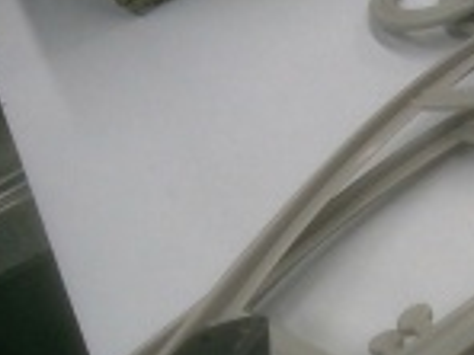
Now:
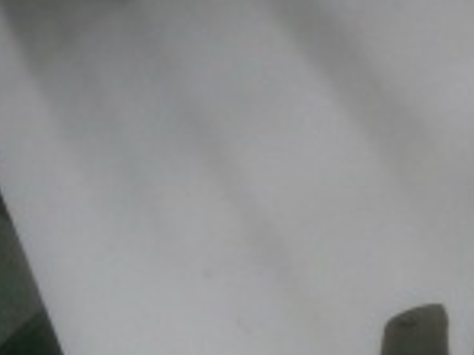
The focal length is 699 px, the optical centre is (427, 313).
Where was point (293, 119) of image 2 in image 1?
[224, 91]
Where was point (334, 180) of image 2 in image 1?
[245, 121]
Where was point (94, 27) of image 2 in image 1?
[99, 38]
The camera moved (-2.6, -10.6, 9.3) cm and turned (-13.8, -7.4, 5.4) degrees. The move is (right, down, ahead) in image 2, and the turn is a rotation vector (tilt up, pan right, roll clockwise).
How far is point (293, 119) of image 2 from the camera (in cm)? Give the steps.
Match in image 1: (224, 91)
Lens distortion: small
Without the rotation = (224, 91) rotated by (13.8, 7.4, -5.4) degrees = (273, -84)
Shift in y = -84 - 119 = -203 px
Pixels from centre = -84 - 313 = -397 px
Depth = (focal length · move down - pixels from centre · move ahead) / shift = (699 · (-10.6) - (-397) · 9.3) / (-203) = (-7409.4 - (-3692.1)) / (-203) = -3717.3 / (-203) = 18.3 cm
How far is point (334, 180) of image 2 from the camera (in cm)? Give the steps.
Match in image 1: (245, 121)
Lens distortion: small
Without the rotation = (245, 121) rotated by (13.8, 7.4, -5.4) degrees = (299, -52)
Shift in y = -52 - 180 = -232 px
Pixels from centre = -52 - 313 = -365 px
Depth = (focal length · move down - pixels from centre · move ahead) / shift = (699 · (-10.6) - (-365) · 9.3) / (-232) = (-7409.4 - (-3394.5)) / (-232) = -4014.9 / (-232) = 17.3 cm
